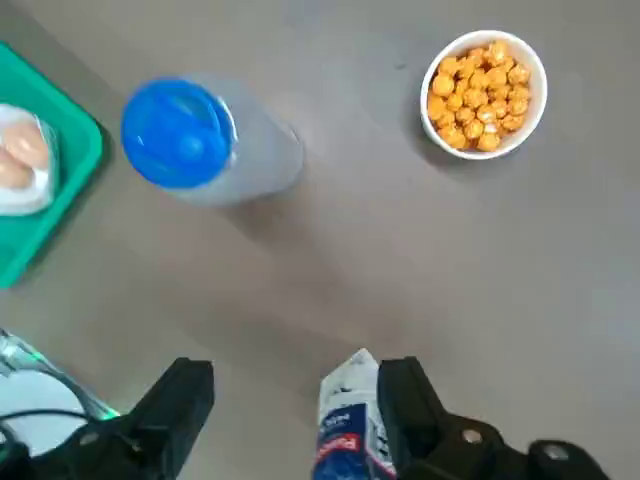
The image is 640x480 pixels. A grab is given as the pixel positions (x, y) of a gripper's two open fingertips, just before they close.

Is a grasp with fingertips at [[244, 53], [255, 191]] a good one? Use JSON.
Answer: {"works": false, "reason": "slips"}

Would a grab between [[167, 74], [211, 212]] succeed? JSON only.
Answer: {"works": true}

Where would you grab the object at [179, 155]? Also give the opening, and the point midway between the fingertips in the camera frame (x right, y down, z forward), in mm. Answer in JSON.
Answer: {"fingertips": [[192, 211], [208, 67]], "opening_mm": 90, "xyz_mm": [-78, -65, 244]}

